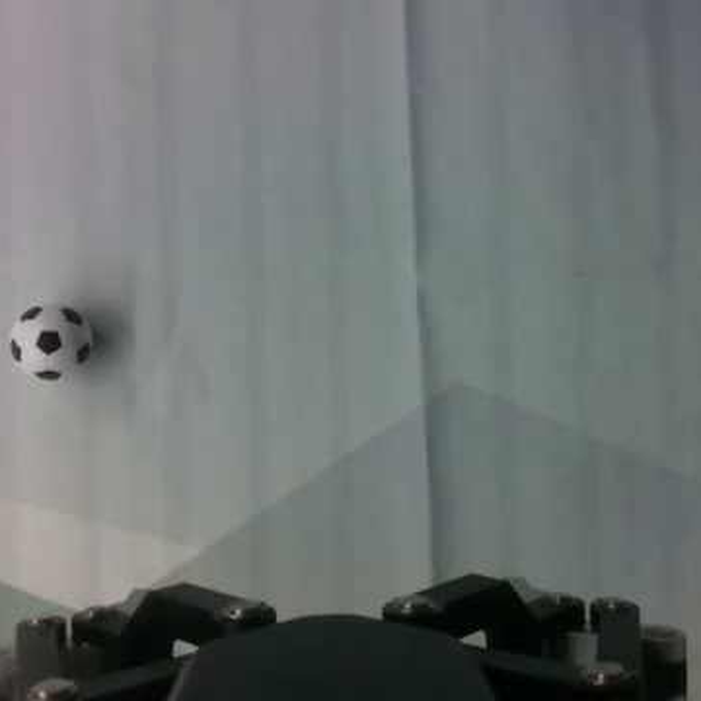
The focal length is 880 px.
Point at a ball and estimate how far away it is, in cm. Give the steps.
Location: (51, 333)
Edges: (15, 362), (85, 319)
Span in the image = √((85 - 15)² + (362 - 319)²) = 82 px
Physical span ≈ 3.5 cm
Depth = focal length × physical span / span in the image = 880 × 3.5 / 82 = 37.6 cm
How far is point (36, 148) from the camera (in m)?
0.424
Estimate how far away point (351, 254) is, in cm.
42.7
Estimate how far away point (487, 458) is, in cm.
42.8
